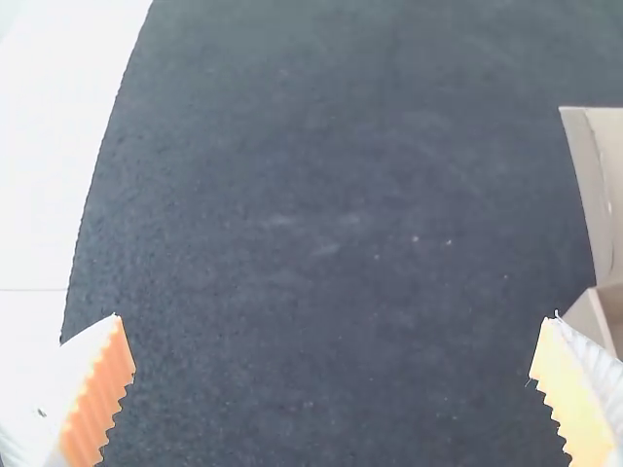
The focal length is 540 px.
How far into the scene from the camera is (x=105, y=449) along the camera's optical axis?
32.9 centimetres

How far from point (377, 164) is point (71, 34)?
468mm

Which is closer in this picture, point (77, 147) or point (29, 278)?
point (29, 278)

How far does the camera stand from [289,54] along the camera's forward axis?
54.4cm

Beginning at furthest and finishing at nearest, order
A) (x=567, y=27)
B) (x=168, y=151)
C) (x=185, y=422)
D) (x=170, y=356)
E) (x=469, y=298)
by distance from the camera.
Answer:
(x=567, y=27)
(x=168, y=151)
(x=469, y=298)
(x=170, y=356)
(x=185, y=422)

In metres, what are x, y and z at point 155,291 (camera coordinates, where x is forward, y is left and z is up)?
(0.397, 0.140, -0.037)

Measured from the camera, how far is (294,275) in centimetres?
40.9

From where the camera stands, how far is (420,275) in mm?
411

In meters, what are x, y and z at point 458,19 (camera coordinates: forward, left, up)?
(0.593, -0.151, 0.274)

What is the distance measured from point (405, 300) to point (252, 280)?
11.6 centimetres

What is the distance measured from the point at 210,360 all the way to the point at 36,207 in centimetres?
24.8

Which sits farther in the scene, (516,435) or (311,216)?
(311,216)

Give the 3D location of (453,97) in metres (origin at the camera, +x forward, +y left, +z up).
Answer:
(0.516, -0.119, 0.147)

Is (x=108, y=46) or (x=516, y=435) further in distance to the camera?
(x=108, y=46)

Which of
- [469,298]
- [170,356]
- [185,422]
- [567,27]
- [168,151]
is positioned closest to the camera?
[185,422]

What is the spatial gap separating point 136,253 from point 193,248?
49 millimetres

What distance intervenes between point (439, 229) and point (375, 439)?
0.179m

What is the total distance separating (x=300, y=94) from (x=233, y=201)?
140 mm

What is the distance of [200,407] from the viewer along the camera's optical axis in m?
0.352

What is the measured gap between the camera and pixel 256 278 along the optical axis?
40.6 cm

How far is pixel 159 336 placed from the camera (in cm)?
37.9

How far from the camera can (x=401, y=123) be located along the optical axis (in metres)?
0.494

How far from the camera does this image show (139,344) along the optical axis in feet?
1.226
